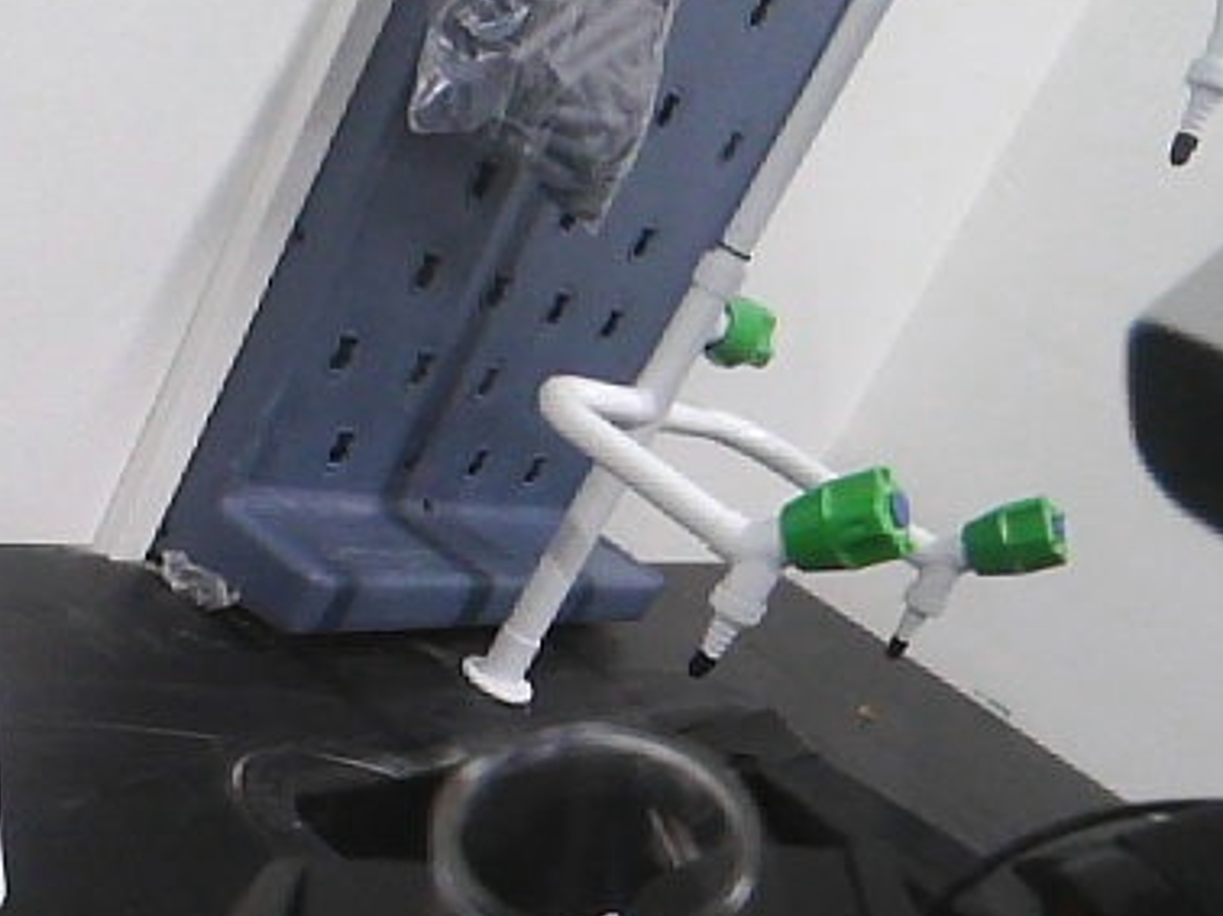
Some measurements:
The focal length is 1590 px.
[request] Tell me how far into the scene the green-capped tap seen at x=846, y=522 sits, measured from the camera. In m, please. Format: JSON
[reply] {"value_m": 0.671}
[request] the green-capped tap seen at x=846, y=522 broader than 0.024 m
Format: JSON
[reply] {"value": true}
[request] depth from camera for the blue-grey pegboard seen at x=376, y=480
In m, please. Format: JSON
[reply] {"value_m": 0.938}
